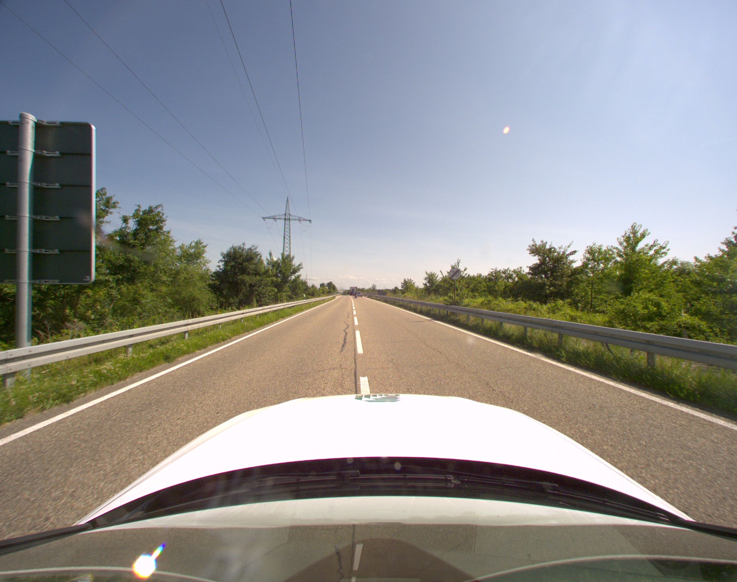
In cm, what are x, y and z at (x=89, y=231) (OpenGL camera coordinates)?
(-586, 118, -569)

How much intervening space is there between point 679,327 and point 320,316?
1504 cm

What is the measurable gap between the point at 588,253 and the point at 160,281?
36.4 meters

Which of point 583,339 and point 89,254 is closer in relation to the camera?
point 89,254

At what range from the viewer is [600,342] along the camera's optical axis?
232 inches

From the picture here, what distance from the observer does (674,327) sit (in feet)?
23.8

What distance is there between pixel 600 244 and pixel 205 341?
64.5ft

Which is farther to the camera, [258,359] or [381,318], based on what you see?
[381,318]

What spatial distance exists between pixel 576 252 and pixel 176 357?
20.8 m

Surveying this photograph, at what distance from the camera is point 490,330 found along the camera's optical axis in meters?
9.19

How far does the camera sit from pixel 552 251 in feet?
61.0

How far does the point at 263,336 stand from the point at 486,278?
858 inches

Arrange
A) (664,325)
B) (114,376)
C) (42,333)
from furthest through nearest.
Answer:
(42,333), (664,325), (114,376)

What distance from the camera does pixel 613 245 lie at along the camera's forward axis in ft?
43.9

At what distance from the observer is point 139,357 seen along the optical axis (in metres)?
5.53

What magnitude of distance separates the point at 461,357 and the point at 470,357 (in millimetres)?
198

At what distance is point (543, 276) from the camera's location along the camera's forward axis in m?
17.9

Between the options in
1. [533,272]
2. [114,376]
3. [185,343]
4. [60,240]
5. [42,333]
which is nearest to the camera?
[114,376]

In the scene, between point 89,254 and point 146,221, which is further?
point 146,221

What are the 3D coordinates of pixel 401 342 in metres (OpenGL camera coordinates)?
(0.82, -1.53, -8.02)

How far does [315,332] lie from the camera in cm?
1034

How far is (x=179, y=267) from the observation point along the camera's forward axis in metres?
29.6

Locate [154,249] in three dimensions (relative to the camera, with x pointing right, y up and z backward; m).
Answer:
(-10.87, 1.94, -13.70)
